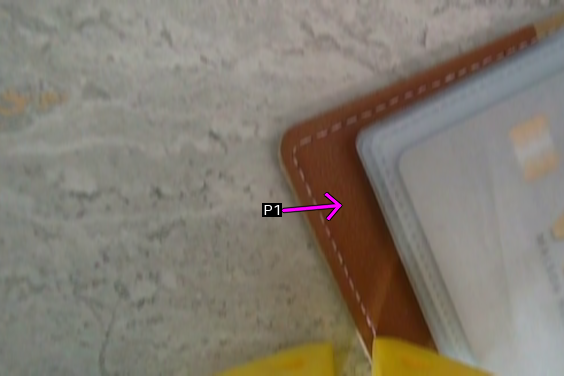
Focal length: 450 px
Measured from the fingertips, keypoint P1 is 34 millimetres away.
